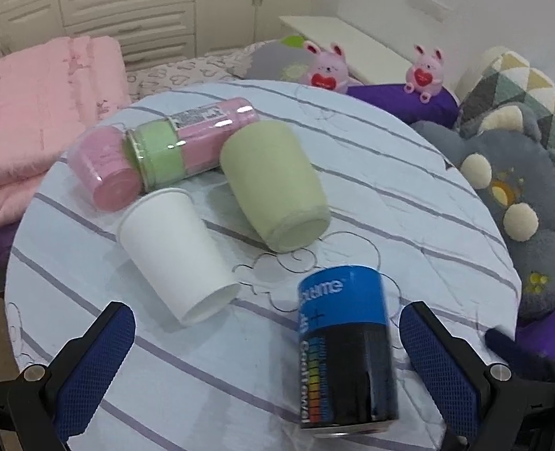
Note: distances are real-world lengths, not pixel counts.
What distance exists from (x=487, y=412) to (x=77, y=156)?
34.0 cm

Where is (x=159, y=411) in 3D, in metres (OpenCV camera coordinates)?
(-0.081, 0.132, 0.187)

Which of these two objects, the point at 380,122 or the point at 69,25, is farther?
the point at 69,25

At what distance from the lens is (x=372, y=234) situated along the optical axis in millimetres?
310

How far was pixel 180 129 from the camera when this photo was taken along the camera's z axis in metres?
0.285

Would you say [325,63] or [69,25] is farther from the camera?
[69,25]

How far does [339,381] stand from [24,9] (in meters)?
2.053

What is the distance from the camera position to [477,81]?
79.4 cm

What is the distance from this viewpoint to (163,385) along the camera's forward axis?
0.659 feet

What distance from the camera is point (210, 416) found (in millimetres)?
192

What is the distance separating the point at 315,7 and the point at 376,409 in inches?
86.85

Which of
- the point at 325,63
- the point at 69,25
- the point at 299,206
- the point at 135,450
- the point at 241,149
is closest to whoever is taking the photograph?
the point at 135,450

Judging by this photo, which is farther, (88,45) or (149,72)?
(149,72)

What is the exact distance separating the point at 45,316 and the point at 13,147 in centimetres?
63.1

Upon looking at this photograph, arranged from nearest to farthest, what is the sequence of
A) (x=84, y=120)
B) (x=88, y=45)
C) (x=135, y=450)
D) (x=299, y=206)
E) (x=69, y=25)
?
(x=135, y=450)
(x=299, y=206)
(x=84, y=120)
(x=88, y=45)
(x=69, y=25)

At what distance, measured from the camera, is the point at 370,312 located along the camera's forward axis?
0.630ft

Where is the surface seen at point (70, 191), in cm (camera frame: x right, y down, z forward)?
(-22.7, -3.5, 29.9)

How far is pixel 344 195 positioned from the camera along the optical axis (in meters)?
0.338

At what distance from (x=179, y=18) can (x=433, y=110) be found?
153.2 cm

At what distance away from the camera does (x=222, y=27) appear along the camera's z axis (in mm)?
1693

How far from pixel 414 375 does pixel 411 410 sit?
30mm

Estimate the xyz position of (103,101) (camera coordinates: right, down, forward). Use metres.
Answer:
(-0.530, -0.378, 0.825)

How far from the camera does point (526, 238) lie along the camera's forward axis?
1.958 ft
